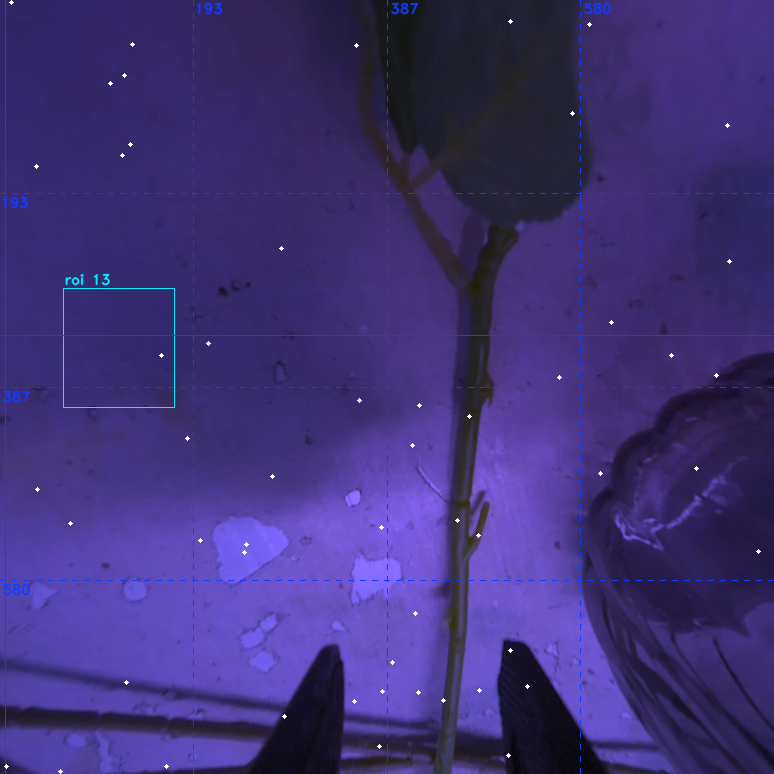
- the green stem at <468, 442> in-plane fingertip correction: right 1 cm, up 2 cm
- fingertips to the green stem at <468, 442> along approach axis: 4 cm
